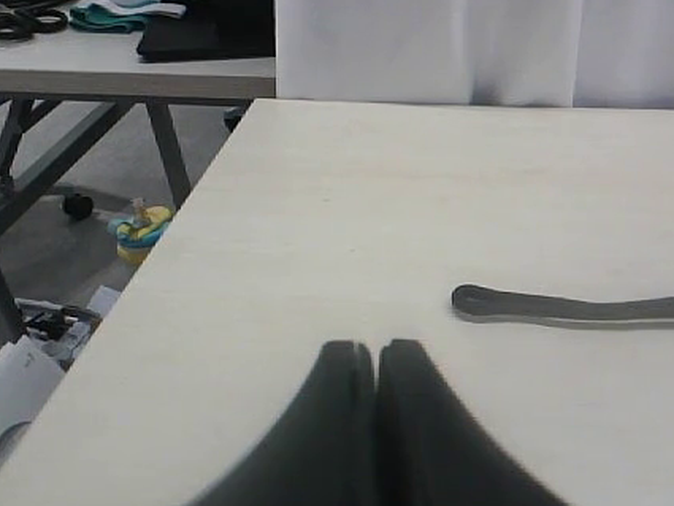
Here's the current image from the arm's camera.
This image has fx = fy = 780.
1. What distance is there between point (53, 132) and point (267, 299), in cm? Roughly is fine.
113
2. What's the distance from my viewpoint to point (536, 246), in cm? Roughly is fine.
49
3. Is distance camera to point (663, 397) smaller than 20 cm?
No
